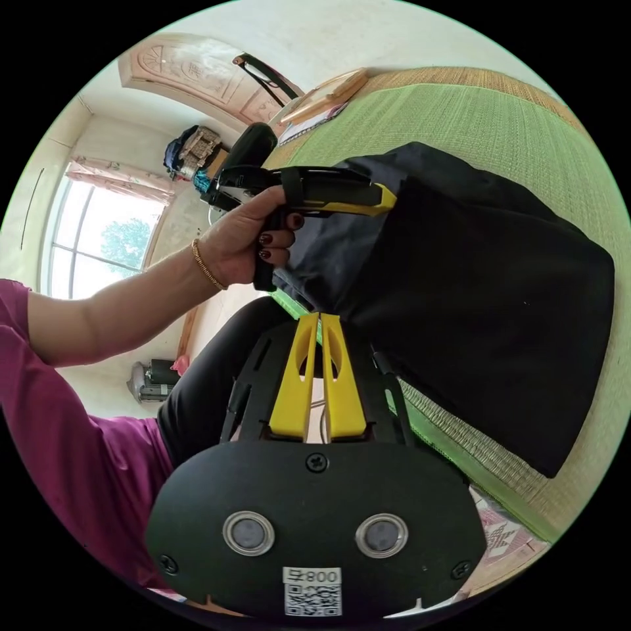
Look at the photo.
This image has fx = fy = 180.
Query: Which is nearest the camera out of point 296,413 and point 173,238?
Result: Point 296,413 is closer.
Query: Of the two, point 384,474 and point 196,219, which one is farther back?
Result: Probably point 196,219.
Query: Next, the distance between point 361,392 and point 173,238.
Result: roughly 382.1 centimeters
Query: Distance of point 275,377 from the lens?
Result: Close to 7.7 centimeters.
